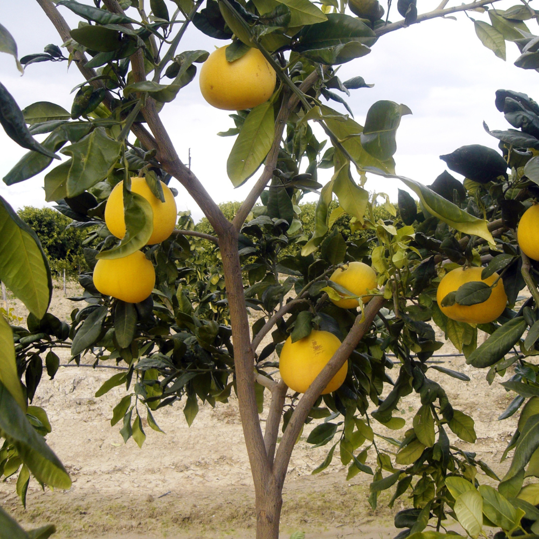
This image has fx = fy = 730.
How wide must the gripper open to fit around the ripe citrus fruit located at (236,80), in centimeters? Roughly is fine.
About 11 cm.
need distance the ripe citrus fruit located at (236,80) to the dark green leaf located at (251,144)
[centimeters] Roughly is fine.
About 10 cm.
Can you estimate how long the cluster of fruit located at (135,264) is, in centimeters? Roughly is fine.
About 21 cm.
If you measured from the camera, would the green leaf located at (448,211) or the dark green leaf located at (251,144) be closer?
The green leaf.
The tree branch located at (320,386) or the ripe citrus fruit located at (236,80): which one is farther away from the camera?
The tree branch.
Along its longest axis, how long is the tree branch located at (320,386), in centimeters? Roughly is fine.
About 39 cm.
